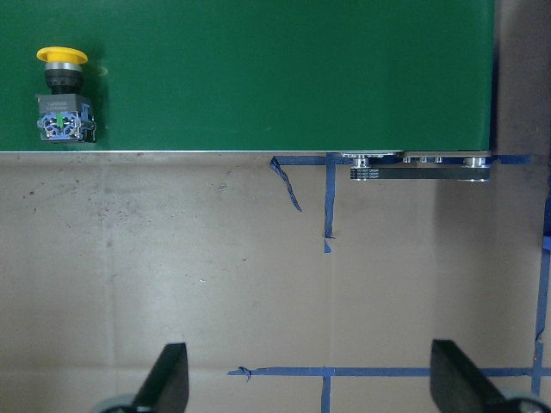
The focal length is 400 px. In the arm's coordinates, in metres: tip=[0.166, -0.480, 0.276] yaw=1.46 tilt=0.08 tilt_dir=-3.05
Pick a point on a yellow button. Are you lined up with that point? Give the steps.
Yellow button: at (67, 55)
Spot straight below the gripper: (293, 250)
Gap right in the image ≈ -0.192 m
Gap up in the image ≈ 0.187 m
Image right, in the arm's axes = (cos(yaw), sin(yaw)) = (cos(1.46), sin(1.46)) = (0.111, 0.994)
Image up, in the arm's axes = (-sin(yaw), cos(yaw)) = (-0.994, 0.111)
Move = gap right * image right + gap up * image up = -0.192 * (0.111, 0.994) + 0.187 * (-0.994, 0.111) = (-0.207, -0.170) m
Goal = tip + move = (0.166, -0.480) + (-0.207, -0.170) = (-0.041, -0.650) m
Distance to move = sqrt((-0.207)^2 + (-0.170)^2) = 0.268 m
Lined up (within 0.02 m)? 0.268 >= 0.02, so no
